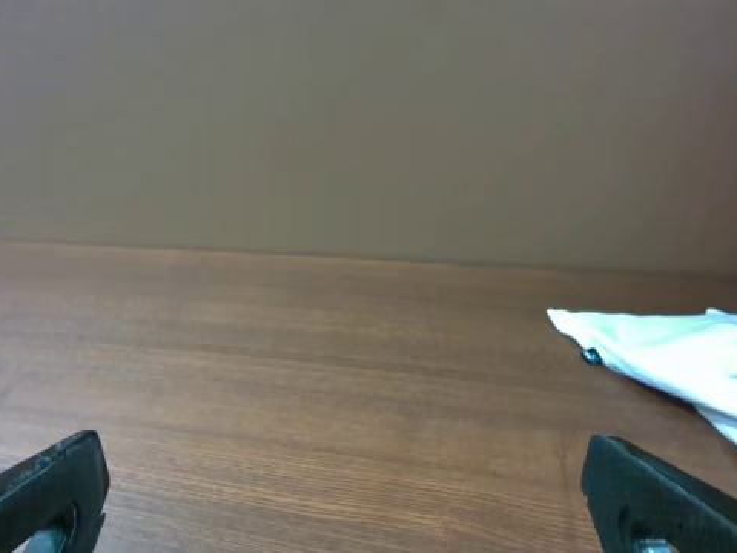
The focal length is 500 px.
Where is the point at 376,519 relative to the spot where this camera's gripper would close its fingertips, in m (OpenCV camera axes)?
(0.007, 0.110, 0.201)

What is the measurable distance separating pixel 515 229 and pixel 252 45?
1.200ft

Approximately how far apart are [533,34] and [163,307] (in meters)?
0.478

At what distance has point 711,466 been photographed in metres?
0.331

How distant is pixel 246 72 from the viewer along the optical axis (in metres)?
0.561

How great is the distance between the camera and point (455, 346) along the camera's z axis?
460 millimetres

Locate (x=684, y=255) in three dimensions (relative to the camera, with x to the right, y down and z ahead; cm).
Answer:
(36.1, -2.4, 57.6)

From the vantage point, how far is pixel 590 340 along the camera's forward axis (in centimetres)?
45.7

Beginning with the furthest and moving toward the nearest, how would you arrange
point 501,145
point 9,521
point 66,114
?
point 66,114 > point 501,145 > point 9,521

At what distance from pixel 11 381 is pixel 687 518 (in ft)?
1.642

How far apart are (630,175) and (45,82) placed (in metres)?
0.703

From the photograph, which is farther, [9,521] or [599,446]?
[599,446]

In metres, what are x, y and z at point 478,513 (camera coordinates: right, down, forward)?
(0.066, 0.143, 0.300)

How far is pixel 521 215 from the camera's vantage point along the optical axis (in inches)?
23.04

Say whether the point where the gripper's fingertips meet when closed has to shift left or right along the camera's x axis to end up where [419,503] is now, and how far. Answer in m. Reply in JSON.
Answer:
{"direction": "right", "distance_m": 0.034}

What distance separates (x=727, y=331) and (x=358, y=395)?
1.059 feet

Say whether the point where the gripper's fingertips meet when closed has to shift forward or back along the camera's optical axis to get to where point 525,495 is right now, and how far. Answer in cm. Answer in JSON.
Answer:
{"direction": "forward", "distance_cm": 21.7}

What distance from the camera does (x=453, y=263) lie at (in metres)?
0.625

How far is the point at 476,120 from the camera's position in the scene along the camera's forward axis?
546 millimetres

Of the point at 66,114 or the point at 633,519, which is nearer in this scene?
the point at 633,519

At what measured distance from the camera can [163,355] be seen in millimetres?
453

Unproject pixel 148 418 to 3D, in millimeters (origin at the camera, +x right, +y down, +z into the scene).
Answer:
(-170, 109, 378)

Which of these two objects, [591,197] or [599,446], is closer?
[599,446]

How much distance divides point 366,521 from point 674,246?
1.579ft

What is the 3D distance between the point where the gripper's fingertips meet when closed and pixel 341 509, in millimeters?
235

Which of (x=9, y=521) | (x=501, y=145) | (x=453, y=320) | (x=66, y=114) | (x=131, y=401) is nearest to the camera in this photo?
(x=9, y=521)

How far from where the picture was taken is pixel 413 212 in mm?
605
